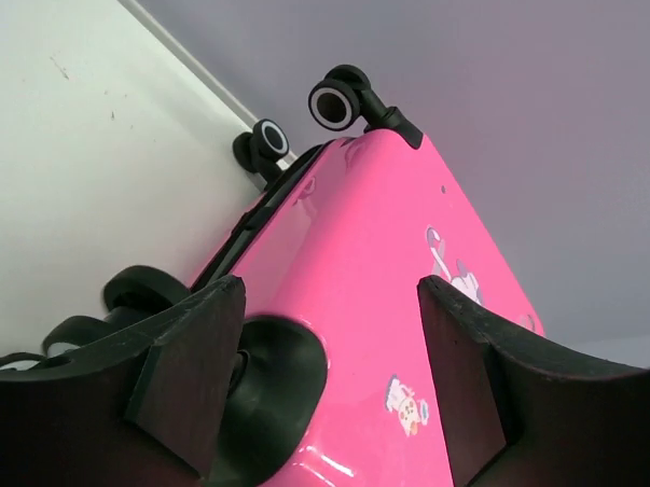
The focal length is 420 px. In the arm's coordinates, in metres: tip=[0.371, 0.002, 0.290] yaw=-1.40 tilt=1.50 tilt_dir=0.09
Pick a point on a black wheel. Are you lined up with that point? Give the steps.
Black wheel: at (147, 289)
Spot straight below the gripper: (45, 387)
Gap right in the picture ≈ -0.019 m, after correcting for the viewing angle (in raw pixels, the point is right of the landing spot)
Gap up in the picture ≈ 0.019 m
Picture right, in the arm's axes = (cos(yaw), sin(yaw)) = (cos(-1.40), sin(-1.40)) = (0.170, -0.985)
Picture up, in the arm's axes = (-sin(yaw), cos(yaw)) = (0.985, 0.170)
Move = gap right · picture right + gap up · picture up = -0.019 · (0.170, -0.985) + 0.019 · (0.985, 0.170) = (0.015, 0.022) m
Goal = tip + move = (0.371, 0.002) + (0.015, 0.022) = (0.386, 0.024) m
Length of the move = √(0.015² + 0.022²) = 0.027 m
Lined up (within 0.02 m)? 0.027 ≥ 0.02, so no
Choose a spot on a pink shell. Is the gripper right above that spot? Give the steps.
Pink shell: at (377, 294)
Spot straight below the gripper: (45, 387)
Gap right in the picture ≈ 0.109 m
Gap up in the picture ≈ 0.047 m
Picture right, in the arm's axes = (cos(yaw), sin(yaw)) = (cos(-1.40), sin(-1.40)) = (0.170, -0.985)
Picture up, in the arm's axes = (-sin(yaw), cos(yaw)) = (0.985, 0.170)
Move = gap right · picture right + gap up · picture up = 0.109 · (0.170, -0.985) + 0.047 · (0.985, 0.170) = (0.065, -0.099) m
Goal = tip + move = (0.371, 0.002) + (0.065, -0.099) = (0.436, -0.097) m
Length of the move = √(0.065² + (-0.099)²) = 0.118 m
Lined up (within 0.02 m)? 0.118 ≥ 0.02, so no
